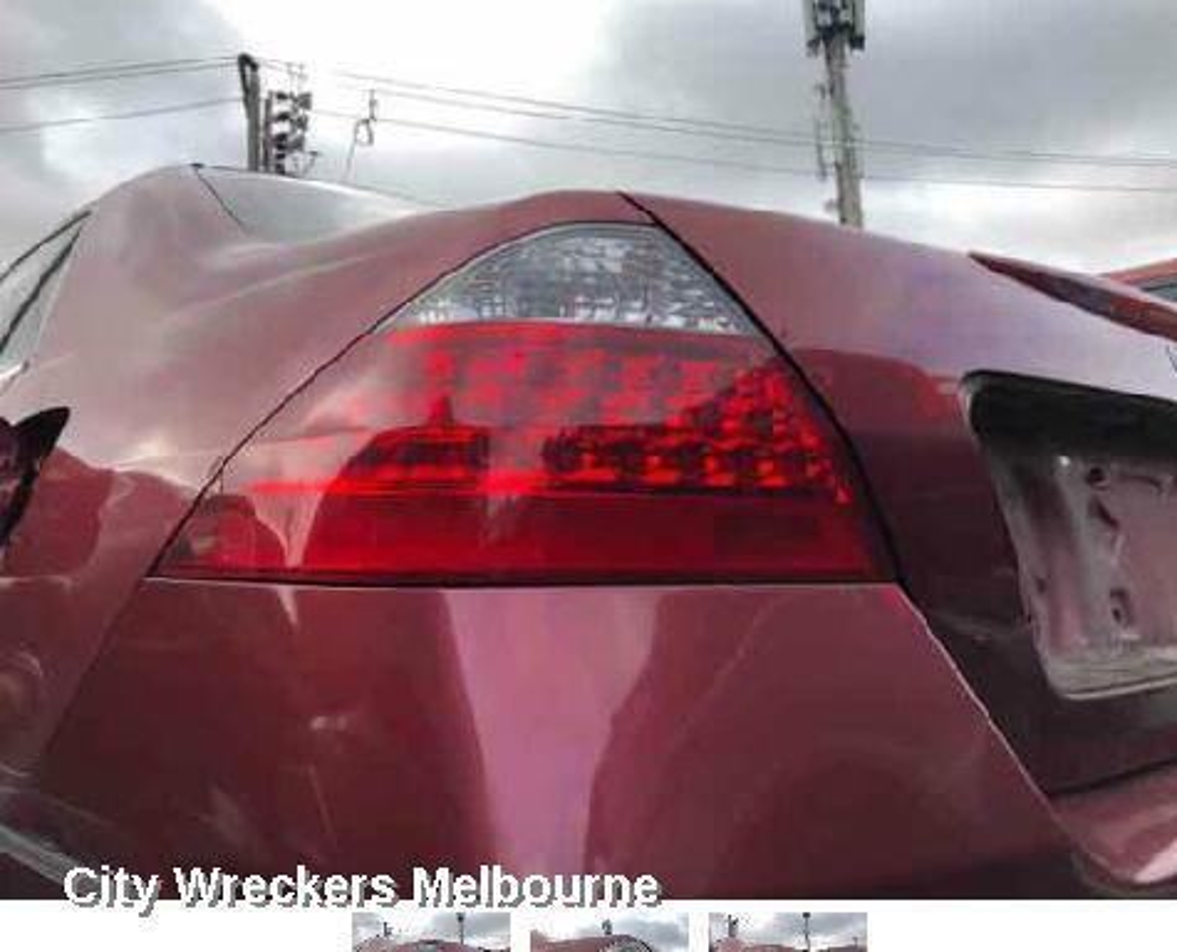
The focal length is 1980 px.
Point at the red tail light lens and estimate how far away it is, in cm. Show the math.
Location: (543, 440)
Endpoints: (221, 474), (821, 420)
Size in pixels = √((821 − 221)² + (474 − 420)²) = 602 px
True size ≈ 34.0 cm
Depth = focal length × true size / size in pixels = 1980 × 34.0 / 602 = 111.8 cm
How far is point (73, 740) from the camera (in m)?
1.13
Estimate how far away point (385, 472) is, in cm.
111.6
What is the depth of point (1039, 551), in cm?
116.2
